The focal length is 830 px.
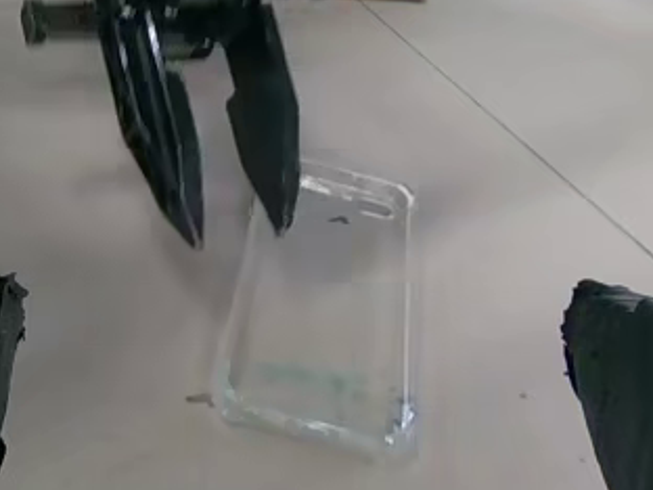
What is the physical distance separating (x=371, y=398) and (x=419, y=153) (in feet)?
0.447

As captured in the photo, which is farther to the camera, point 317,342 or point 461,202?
point 461,202

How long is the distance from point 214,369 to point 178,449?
0.097ft

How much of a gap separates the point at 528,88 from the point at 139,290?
256mm

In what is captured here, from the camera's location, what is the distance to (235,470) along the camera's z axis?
0.220 meters

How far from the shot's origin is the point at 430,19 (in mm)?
455

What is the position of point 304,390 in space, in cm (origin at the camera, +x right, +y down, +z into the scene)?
(-0.7, 4.3, 24.6)

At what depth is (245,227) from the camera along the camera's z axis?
0.287m

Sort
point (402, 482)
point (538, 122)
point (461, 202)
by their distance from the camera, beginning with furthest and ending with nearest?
point (538, 122)
point (461, 202)
point (402, 482)

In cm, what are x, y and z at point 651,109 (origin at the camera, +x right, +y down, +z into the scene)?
(16.8, -7.1, 45.8)

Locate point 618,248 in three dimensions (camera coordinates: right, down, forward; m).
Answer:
(0.116, 0.001, 0.352)

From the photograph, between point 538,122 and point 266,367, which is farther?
point 538,122

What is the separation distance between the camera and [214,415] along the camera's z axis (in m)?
0.231

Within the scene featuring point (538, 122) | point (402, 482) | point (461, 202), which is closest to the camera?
point (402, 482)

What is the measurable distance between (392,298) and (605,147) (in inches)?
7.15

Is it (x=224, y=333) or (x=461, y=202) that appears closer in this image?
(x=224, y=333)

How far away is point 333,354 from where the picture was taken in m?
0.260

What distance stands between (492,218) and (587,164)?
0.086 metres

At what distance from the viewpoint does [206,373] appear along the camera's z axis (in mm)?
240

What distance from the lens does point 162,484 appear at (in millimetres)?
210

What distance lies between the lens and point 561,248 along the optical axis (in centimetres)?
33.7

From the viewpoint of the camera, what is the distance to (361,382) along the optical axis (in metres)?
0.255

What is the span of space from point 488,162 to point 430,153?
0.028 meters
